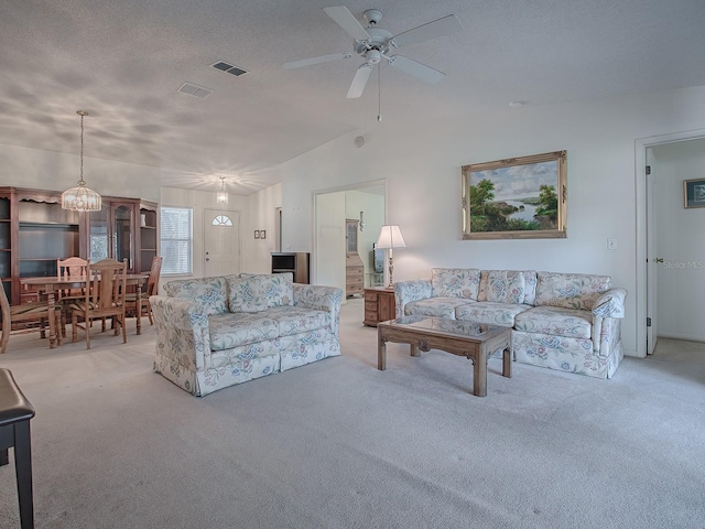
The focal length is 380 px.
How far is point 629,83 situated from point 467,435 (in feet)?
11.2

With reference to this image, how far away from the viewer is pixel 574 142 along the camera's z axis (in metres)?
4.05

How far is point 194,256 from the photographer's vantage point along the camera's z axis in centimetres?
851

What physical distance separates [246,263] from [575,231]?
7313 millimetres

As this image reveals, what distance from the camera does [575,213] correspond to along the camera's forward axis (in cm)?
407

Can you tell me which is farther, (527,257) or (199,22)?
(527,257)

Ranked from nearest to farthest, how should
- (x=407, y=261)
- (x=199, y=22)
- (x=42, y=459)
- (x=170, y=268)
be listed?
1. (x=42, y=459)
2. (x=199, y=22)
3. (x=407, y=261)
4. (x=170, y=268)

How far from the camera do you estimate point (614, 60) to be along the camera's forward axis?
3049 mm

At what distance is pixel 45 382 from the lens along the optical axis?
3.16 m

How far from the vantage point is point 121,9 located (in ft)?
8.30

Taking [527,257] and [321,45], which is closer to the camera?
[321,45]

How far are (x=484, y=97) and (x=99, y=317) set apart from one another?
5.01m

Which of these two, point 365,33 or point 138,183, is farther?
point 138,183

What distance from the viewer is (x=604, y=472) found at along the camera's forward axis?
6.10ft

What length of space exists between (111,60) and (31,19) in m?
0.61

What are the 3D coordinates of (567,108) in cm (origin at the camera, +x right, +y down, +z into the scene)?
(229, -166, 407)

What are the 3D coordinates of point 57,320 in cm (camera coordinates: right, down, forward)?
(-336, 64, 437)

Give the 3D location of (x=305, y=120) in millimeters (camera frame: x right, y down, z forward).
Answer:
(-623, -1912, 5094)

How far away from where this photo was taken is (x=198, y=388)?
280cm

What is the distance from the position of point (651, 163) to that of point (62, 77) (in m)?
5.71

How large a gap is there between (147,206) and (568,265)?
646cm

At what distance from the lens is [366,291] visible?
17.5 ft

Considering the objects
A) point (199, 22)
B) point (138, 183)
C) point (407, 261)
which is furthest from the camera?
point (138, 183)
